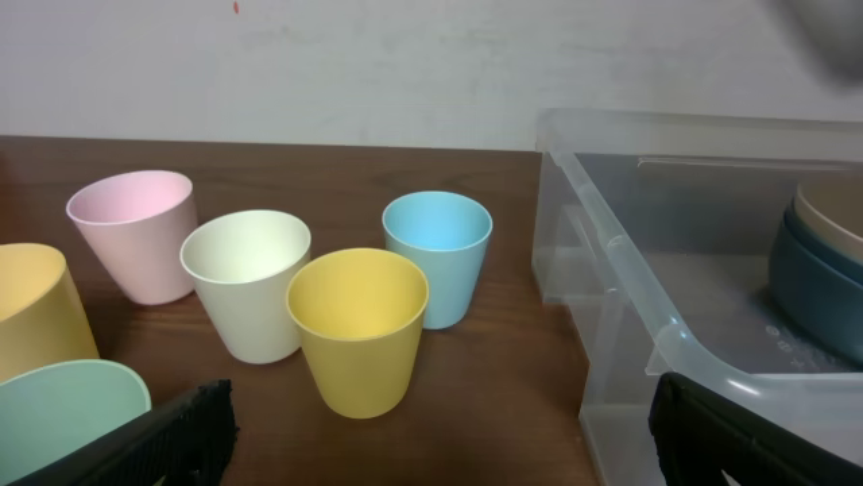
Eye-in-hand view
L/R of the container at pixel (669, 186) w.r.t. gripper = right
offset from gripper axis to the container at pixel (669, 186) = right by 8.0 in / down by 1.9 in
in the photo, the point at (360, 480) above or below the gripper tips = below
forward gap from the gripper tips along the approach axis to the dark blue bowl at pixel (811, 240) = 8.0 in
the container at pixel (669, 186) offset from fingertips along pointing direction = 11.4 in
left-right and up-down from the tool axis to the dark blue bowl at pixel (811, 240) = right by 10.4 in / down by 2.3 in
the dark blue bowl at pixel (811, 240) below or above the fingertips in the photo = above
